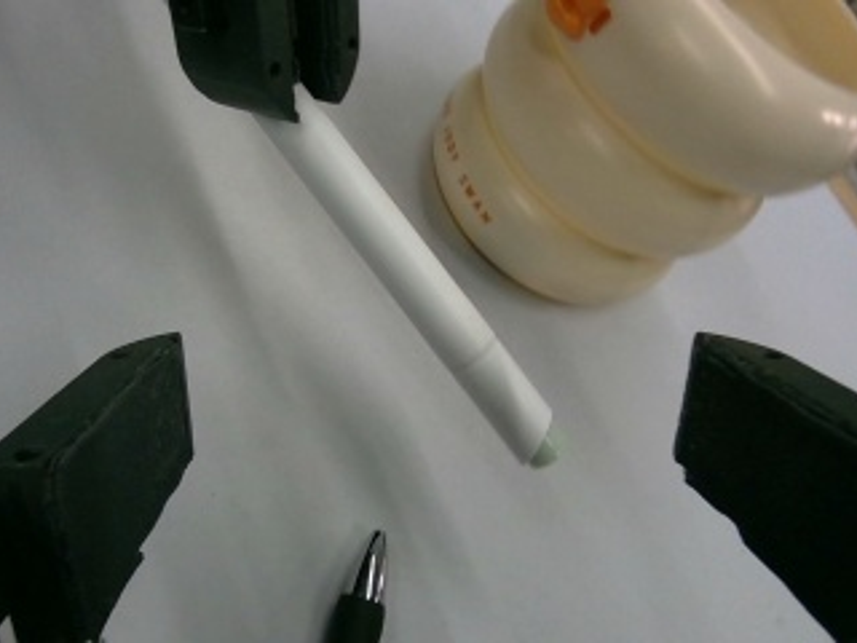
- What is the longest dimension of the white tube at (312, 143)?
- The object referred to as the white tube at (312, 143) is roughly 88 millimeters long.
